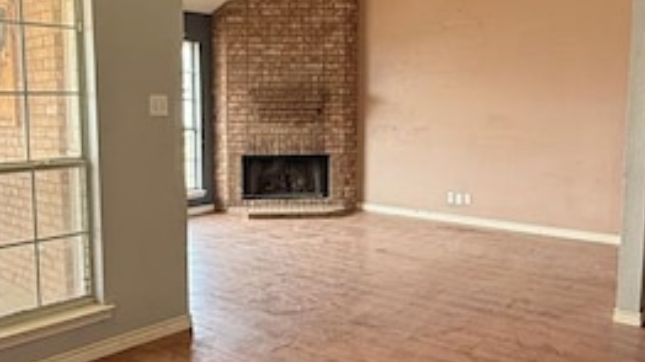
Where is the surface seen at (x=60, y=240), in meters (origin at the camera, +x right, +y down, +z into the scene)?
(-1.37, 0.31, 3.26)

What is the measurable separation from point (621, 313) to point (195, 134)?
5.48 m

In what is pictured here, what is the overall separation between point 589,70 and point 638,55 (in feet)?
8.36

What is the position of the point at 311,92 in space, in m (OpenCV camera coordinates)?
(-0.17, -1.08, 7.86)

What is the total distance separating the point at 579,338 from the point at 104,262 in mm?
2665

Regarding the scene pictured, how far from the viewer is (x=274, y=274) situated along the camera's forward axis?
199 inches

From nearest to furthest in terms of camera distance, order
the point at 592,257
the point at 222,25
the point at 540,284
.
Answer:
the point at 540,284 < the point at 592,257 < the point at 222,25

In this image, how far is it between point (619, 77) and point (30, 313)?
535 cm

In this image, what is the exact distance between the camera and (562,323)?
399 centimetres

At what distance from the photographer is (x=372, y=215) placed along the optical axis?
775 centimetres

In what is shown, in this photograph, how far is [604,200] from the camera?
6.27m

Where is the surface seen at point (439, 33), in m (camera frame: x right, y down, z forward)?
(1.26, -1.63, 7.23)

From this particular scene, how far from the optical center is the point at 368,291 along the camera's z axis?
4.61 m

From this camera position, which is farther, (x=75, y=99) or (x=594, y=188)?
(x=594, y=188)

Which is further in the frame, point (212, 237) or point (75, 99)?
point (212, 237)

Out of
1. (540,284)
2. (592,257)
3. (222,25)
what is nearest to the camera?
(540,284)

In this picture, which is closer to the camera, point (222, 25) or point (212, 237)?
point (212, 237)

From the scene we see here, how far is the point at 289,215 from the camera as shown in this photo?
25.1 feet

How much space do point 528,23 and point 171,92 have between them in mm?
4274

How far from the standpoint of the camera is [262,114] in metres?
7.87

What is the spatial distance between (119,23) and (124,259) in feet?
4.12

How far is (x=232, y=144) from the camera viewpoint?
7.90m

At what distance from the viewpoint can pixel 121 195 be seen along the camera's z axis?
339 cm
